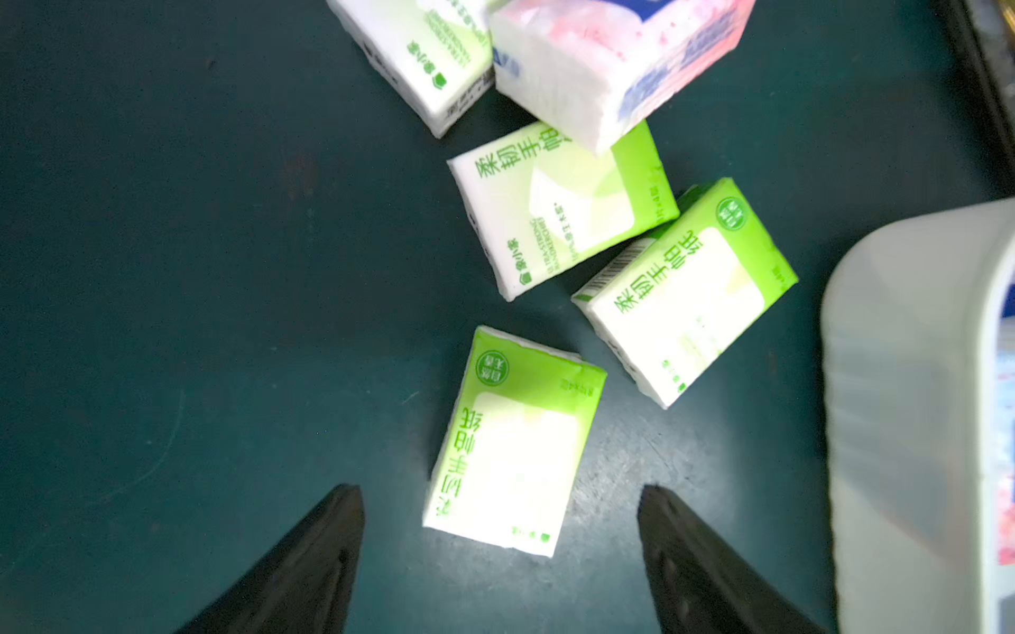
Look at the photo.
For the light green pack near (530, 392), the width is 51 millimetres.
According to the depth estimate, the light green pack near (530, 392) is 133 millimetres from the camera.
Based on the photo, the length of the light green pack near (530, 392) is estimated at 72 millimetres.
